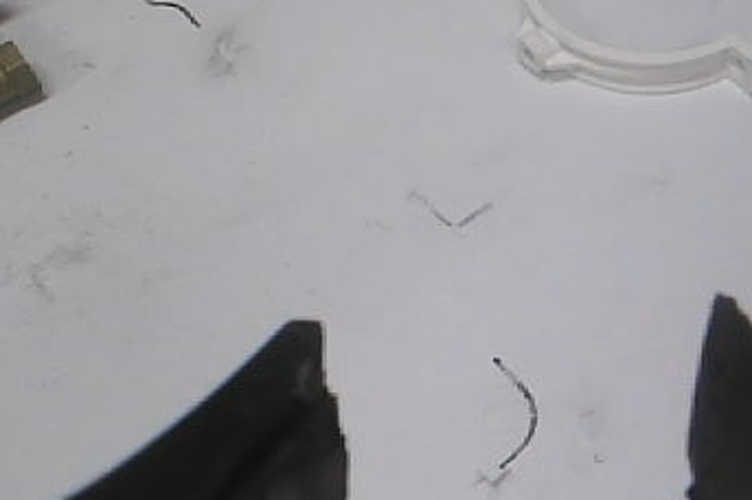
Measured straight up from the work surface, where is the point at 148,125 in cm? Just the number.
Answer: 0.0
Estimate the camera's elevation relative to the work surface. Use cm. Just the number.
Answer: 35.5
